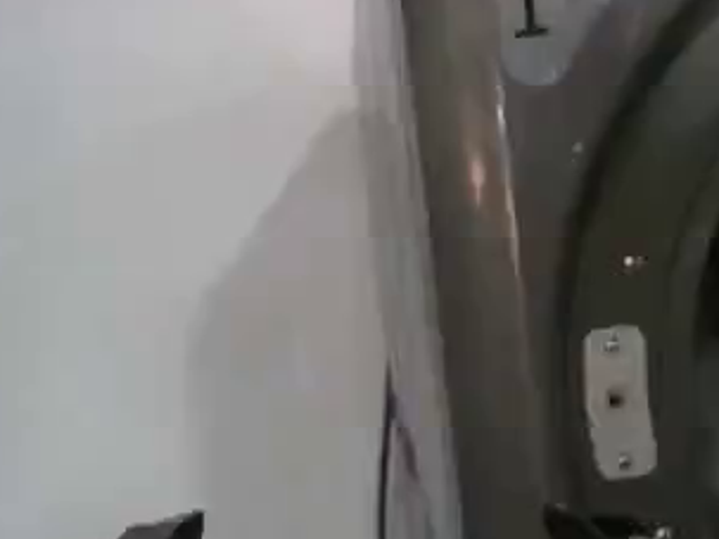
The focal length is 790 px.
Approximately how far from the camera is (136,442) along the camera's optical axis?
116.7cm

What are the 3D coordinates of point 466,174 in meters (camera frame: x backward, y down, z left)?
(-0.448, -0.052, -0.060)

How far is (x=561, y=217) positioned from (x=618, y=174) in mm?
40

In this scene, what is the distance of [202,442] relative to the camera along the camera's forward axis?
116.7cm

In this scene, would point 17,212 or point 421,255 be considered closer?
point 421,255

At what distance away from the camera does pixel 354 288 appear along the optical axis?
1191 millimetres

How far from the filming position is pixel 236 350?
118.0 cm

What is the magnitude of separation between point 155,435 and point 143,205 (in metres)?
0.351

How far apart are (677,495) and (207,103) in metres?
0.961

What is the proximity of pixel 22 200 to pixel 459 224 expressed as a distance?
3.109 ft

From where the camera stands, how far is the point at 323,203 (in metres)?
1.201

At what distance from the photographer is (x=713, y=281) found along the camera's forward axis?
45.0 cm

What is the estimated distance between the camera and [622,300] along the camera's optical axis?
44.2cm

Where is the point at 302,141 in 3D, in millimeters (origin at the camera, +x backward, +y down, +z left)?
(-1209, -191, 87)

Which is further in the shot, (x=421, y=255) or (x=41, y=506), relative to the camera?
(x=41, y=506)

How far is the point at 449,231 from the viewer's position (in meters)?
0.455

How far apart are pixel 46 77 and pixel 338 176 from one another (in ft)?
1.553

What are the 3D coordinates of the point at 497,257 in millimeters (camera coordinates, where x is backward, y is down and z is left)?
(-440, -6, -76)

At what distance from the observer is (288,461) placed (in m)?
1.165

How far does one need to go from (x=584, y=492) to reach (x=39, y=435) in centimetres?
97.1

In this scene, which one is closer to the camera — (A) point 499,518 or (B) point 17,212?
(A) point 499,518
